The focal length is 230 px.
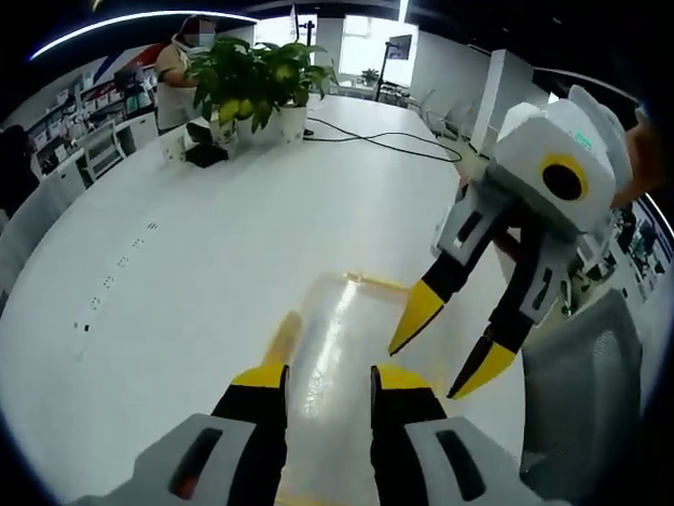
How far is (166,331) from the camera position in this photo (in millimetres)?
189

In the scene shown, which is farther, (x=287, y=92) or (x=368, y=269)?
(x=287, y=92)

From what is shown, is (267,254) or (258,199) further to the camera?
(258,199)

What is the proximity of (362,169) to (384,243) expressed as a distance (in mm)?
234

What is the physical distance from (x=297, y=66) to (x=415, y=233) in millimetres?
449

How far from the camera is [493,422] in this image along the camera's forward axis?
152 millimetres

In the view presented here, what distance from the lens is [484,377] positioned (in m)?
0.10

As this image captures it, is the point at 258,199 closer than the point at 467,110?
Yes

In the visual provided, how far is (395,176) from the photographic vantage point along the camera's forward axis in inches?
18.91

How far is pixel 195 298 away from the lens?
0.737ft

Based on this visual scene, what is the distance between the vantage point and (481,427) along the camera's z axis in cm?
15.0

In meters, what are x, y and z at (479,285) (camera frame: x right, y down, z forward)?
(0.210, 0.045, 0.286)

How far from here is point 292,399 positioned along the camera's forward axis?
6.67 inches

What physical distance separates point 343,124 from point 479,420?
897 mm

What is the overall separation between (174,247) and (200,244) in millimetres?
45

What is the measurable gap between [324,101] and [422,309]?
1.39 meters

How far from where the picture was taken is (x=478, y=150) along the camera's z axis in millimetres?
3648

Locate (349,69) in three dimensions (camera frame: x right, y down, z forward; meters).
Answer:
(0.326, -4.073, 3.846)

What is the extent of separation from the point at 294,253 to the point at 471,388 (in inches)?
9.69

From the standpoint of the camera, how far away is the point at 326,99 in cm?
122.3

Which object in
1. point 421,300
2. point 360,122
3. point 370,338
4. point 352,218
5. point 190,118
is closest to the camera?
point 421,300

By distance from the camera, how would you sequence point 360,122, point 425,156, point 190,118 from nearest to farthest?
point 425,156 → point 360,122 → point 190,118

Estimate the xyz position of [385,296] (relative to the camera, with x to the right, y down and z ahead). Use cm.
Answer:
(5.7, 5.0, 25.9)
